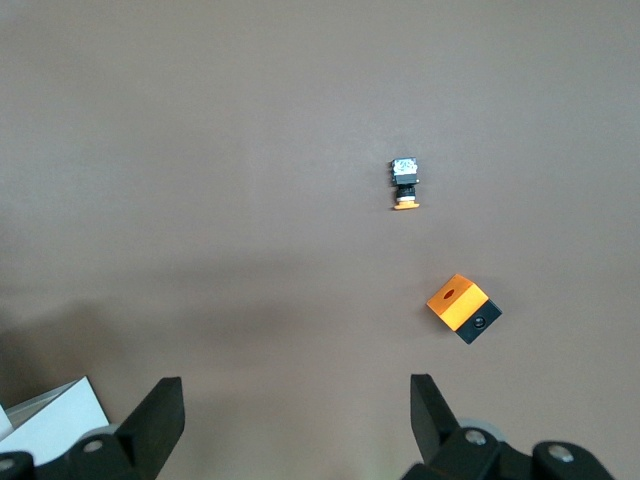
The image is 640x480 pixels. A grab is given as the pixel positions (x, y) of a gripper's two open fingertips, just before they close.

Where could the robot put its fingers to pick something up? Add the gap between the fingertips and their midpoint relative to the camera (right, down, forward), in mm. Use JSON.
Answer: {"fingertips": [[445, 329], [483, 287]], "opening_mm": 87, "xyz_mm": [219, 104, 597]}

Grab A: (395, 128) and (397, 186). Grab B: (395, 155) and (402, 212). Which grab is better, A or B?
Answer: B

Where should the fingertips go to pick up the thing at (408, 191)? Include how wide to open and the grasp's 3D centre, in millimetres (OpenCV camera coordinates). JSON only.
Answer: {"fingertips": [[385, 185], [420, 182]], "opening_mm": 56, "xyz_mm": [128, -91, 613]}

